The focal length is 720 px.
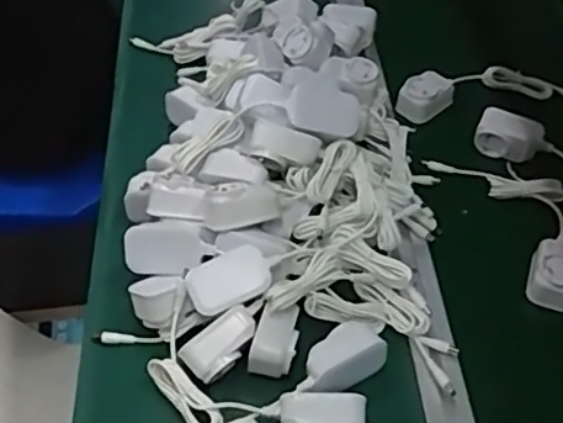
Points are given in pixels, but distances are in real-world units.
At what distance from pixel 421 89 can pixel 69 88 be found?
72.3cm

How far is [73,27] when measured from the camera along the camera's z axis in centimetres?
126.7

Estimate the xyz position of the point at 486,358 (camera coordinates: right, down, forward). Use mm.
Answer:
(209, 150, 737)

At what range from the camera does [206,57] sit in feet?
2.892

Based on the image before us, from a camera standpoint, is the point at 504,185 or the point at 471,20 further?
the point at 471,20

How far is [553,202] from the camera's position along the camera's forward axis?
759 mm

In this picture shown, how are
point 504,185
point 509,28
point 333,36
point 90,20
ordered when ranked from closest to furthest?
point 504,185 → point 333,36 → point 509,28 → point 90,20

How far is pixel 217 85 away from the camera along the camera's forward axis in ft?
2.617

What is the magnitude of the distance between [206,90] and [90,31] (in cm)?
54.2

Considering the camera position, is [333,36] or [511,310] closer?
[511,310]

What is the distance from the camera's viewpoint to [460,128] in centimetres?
89.2

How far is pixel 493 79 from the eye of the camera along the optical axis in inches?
34.80

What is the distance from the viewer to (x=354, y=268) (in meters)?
0.656

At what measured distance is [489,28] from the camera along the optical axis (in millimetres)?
1114

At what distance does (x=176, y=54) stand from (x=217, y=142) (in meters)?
0.241

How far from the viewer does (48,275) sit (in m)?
1.295

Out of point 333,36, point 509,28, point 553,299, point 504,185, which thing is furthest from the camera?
point 509,28

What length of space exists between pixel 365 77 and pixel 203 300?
0.330 metres

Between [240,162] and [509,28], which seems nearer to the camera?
[240,162]

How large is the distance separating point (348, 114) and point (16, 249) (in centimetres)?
80.8

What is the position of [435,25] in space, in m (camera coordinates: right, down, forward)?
(0.247, -0.298, 1.153)

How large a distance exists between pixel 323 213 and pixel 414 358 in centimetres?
15.5

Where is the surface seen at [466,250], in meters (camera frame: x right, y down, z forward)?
(0.193, 0.041, 0.750)
